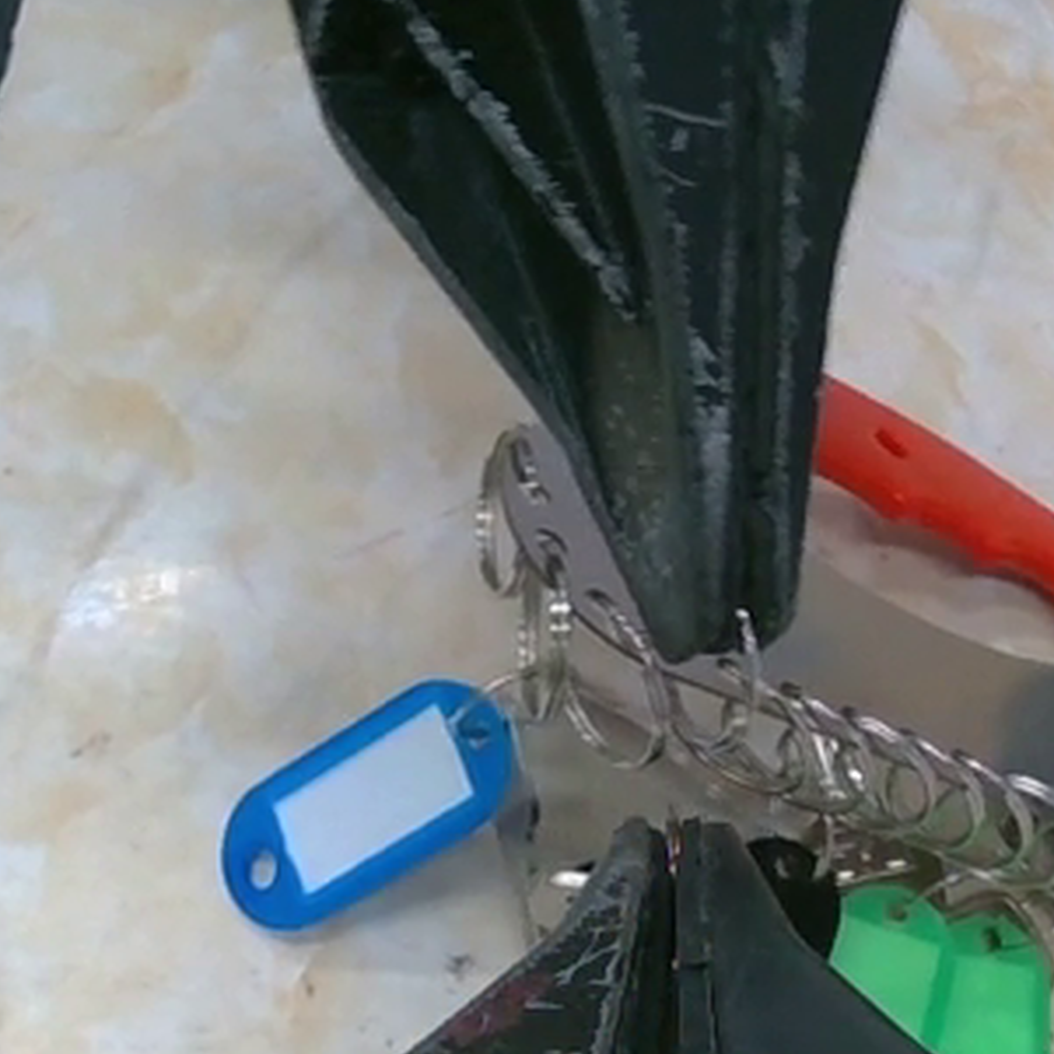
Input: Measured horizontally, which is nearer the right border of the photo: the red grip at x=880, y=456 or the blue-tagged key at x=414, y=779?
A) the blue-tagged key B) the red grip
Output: B) the red grip
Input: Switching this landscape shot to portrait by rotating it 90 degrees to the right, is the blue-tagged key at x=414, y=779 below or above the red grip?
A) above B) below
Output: A) above
